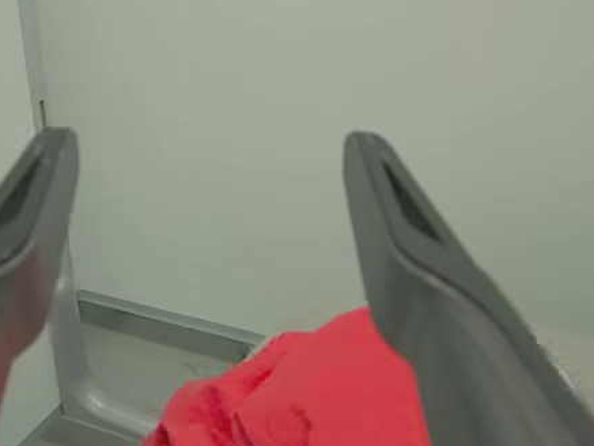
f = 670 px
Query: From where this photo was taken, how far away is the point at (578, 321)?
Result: 811 millimeters
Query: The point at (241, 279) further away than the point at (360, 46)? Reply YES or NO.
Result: YES
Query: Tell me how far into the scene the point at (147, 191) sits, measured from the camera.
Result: 911 millimeters
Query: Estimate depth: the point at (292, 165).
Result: 828 millimeters
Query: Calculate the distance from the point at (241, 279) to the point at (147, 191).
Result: 177 millimeters
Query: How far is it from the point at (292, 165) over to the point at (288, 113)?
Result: 67 millimeters
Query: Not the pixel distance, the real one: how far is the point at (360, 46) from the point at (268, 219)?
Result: 259 millimeters
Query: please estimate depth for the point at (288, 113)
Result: 800 millimeters
